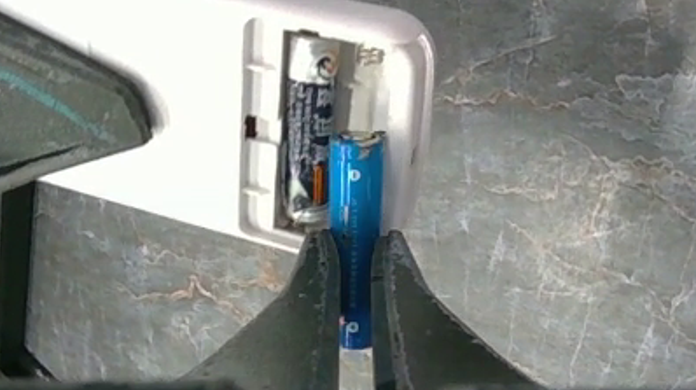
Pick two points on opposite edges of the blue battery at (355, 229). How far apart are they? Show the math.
True span ~ 3.8 cm
Edge pixels: (355, 139), (355, 348)
Span in pixels = 348 - 139 = 209 px
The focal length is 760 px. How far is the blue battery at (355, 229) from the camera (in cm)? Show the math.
Distance from the camera = focal length * true span / span in pixels = 760 * 3.8 / 209 = 13.8 cm
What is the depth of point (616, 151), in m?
0.194
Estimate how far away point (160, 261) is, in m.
0.325
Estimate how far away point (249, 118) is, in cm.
14.9
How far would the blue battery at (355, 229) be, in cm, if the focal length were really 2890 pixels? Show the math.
Distance from the camera = focal length * true span / span in pixels = 2890 * 3.8 / 209 = 52.5 cm
